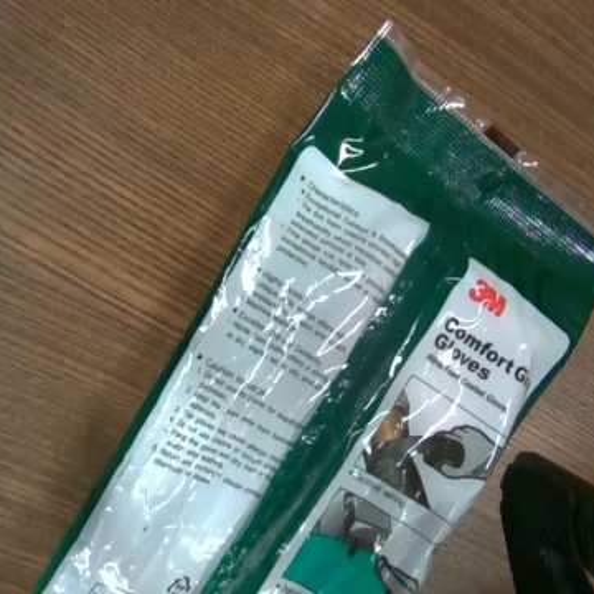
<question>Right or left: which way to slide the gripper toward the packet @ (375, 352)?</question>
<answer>My answer: right.</answer>
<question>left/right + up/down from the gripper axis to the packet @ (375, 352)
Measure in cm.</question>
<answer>Shift 5.3 centimeters right and 2.7 centimeters down.</answer>
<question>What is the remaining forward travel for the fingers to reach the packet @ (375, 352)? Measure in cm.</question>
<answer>8.8 centimeters.</answer>
